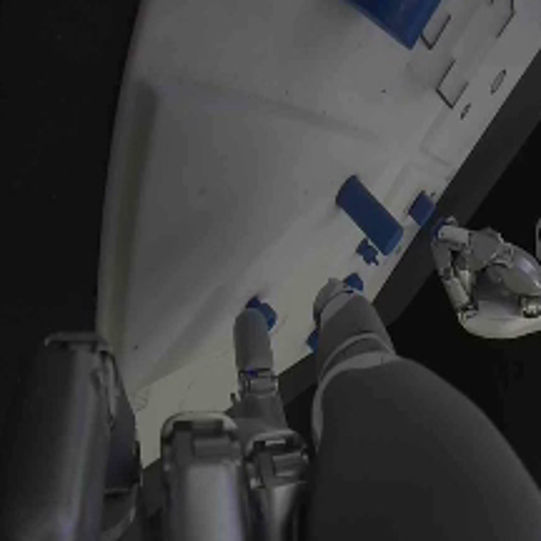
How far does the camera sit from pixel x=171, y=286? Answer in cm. Roughly 12.7 cm.
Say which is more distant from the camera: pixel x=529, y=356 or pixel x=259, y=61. Pixel x=529, y=356.
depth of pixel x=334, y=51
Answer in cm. Roughly 13.3 cm.
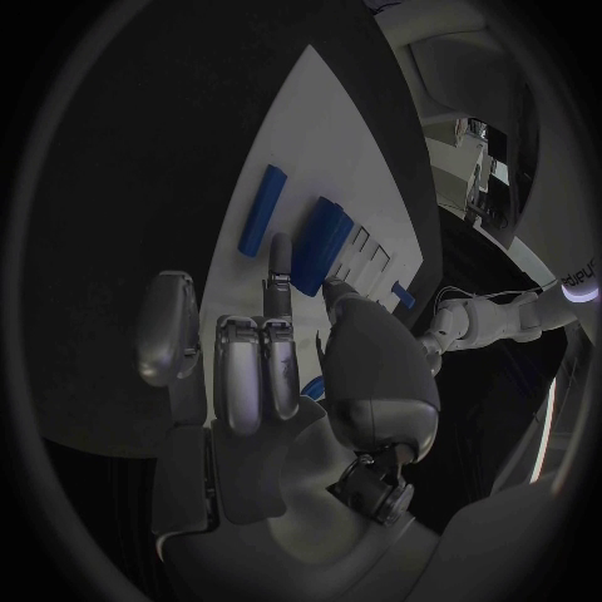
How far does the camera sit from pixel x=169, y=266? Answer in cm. Roughly 10.0 cm.
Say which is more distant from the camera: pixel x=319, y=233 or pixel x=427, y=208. Pixel x=427, y=208.
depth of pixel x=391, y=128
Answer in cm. Roughly 12.6 cm.
